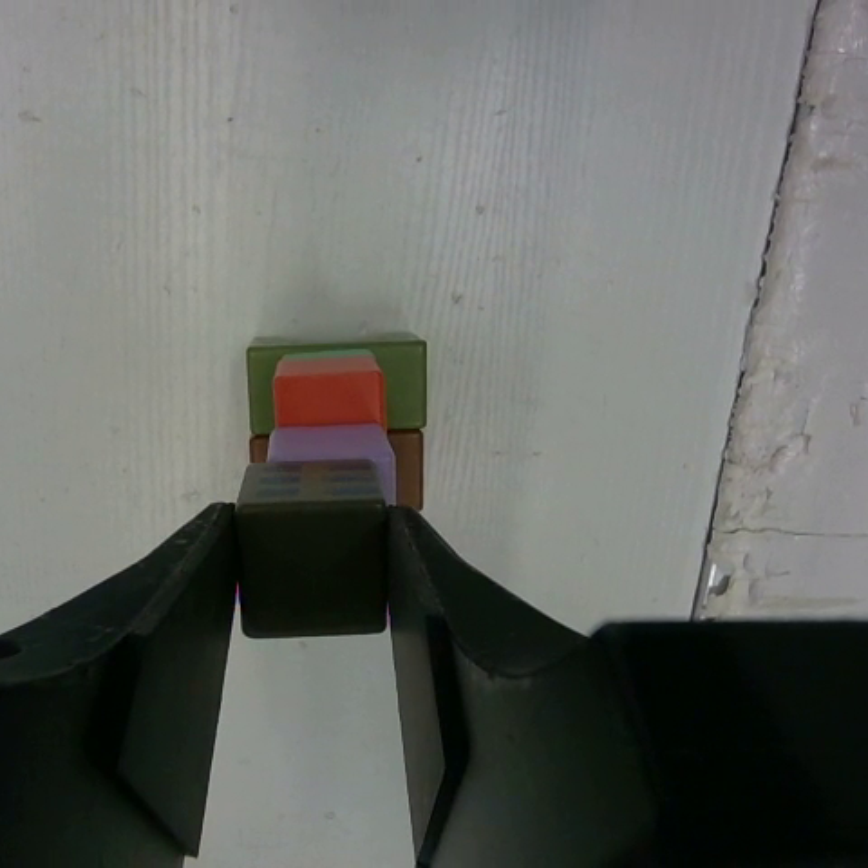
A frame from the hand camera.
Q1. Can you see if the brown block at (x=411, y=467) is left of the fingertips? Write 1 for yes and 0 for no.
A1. 0

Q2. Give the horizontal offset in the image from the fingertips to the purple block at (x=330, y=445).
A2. right: 0.5 cm

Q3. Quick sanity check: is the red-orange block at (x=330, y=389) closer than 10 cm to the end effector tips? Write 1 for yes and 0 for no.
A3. 1

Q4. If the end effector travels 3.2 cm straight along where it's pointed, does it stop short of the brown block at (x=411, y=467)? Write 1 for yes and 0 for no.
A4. 1

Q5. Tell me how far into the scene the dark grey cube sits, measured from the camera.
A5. 14.3 cm

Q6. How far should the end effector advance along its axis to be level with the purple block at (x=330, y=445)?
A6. 3.7 cm

